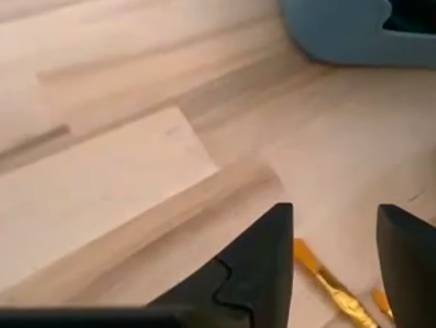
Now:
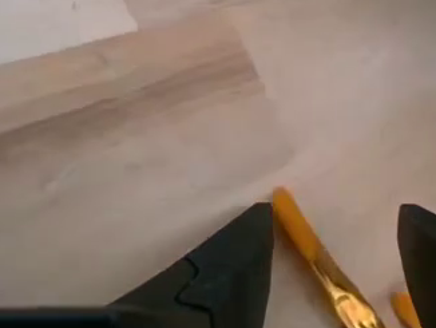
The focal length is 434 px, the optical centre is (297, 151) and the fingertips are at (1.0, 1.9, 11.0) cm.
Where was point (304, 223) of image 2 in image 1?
[312, 254]
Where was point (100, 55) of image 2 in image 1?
[203, 187]
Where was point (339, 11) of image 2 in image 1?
[326, 130]
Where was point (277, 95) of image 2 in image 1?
[292, 188]
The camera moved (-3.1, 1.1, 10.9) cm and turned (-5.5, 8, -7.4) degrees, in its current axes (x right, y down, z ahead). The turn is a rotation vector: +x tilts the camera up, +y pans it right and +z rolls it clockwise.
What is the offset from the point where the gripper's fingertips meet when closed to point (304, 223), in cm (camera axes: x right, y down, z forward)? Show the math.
Same point in image 1: (312, 254)
Lens distortion: small
With the camera's turn undone = (312, 254) rotated by (5.5, -8, 7.4) degrees = (241, 209)
Disparity in x = 241 − 304 = -63 px
Pixels from centre = 241 − 297 = -56 px
Depth = (focal length × move right − pixels from centre × move ahead) ÷ disparity = (434 × (-3.1) − (-56) × 10.9) ÷ (-63) = (-1345.4 − (-610.4)) ÷ (-63) = -735 ÷ (-63) = 11.7 cm
Right of the camera = (x − centre x) × depth ÷ focal length = (304 − 297) × 11.7 ÷ 434 = 0.2 cm
Down from the camera = (y − centre y) × depth ÷ focal length = (223 − 151) × 11.7 ÷ 434 = 1.9 cm
Offset = (right, down, depth) − fingertips = (0.2, 1.9, 11.7) − (1.0, 1.9, 11.0) = (-0.8, 0.0, 0.7) cm
If I closed now, would that point be between the fingertips? maybe
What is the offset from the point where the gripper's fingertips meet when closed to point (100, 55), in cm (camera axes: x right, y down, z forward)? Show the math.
Same point in image 1: (203, 187)
Lens distortion: small
With the camera's turn undone = (203, 187) rotated by (5.5, -8, 7.4) degrees = (136, 129)
Disparity in y = 129 − 55 = 74 px
Pixels from centre = 129 − 151 = -22 px
Depth = (focal length × move down − pixels from centre × move ahead) ÷ disparity = (434 × 1.1 − (-22) × 10.9) ÷ 74 = (477.4 − (-239.8)) ÷ 74 = 717.2 ÷ 74 = 9.7 cm
Right of the camera = (x − centre x) × depth ÷ focal length = (100 − 297) × 9.7 ÷ 434 = -4.4 cm
Down from the camera = (y − centre y) × depth ÷ focal length = (55 − 151) × 9.7 ÷ 434 = -2.1 cm
Offset = (right, down, depth) − fingertips = (-4.4, -2.1, 9.7) − (1.0, 1.9, 11.0) = (-5.4, -4.0, -1.3) cm
If I closed now, would that point be between the fingertips? no
